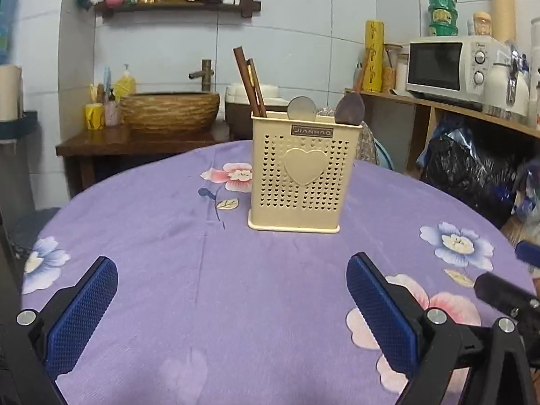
<question>Seen through the back of a slide of this image, which side holds the basin stand seen at column 114, row 141, left or right?</question>
<answer>right</answer>
<question>Sweeping your eyes across from the left edge, would the microwave seen at column 451, row 67 be seen after or before the midpoint?</question>
<answer>after</answer>
